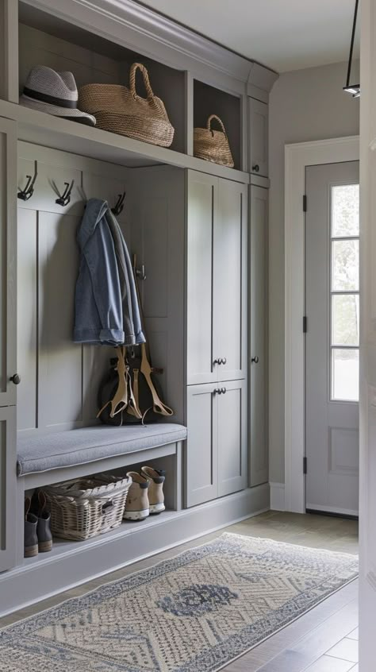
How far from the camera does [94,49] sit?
13.7 ft

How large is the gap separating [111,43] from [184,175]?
0.79 metres

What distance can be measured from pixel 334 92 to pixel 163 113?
1281 millimetres

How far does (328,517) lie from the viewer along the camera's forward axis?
4.75 metres

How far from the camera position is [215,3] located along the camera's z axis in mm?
3766

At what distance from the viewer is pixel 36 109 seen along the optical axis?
3.33 meters

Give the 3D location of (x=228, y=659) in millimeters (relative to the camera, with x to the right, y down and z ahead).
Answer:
(144, 1158, 2740)

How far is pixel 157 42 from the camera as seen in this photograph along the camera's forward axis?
157 inches

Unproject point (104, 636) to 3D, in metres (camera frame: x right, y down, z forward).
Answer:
(-0.32, 1.13, 2.89)

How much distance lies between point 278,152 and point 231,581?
2.74 m

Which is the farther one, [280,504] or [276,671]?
[280,504]

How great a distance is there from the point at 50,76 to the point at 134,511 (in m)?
2.15

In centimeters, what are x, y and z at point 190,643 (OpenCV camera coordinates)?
(1, 114, 285)

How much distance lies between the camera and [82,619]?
9.95ft

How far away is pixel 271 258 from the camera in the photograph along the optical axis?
4988mm

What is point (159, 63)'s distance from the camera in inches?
168

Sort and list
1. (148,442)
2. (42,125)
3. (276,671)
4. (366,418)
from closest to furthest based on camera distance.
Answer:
1. (366,418)
2. (276,671)
3. (42,125)
4. (148,442)

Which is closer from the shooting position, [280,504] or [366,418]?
[366,418]

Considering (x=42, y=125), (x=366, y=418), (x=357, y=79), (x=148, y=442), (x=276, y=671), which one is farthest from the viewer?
(x=357, y=79)

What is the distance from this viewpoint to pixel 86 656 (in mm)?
2717

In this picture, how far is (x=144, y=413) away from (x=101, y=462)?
0.57m

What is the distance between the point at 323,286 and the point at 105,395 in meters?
1.57

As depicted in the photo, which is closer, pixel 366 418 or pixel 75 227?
pixel 366 418
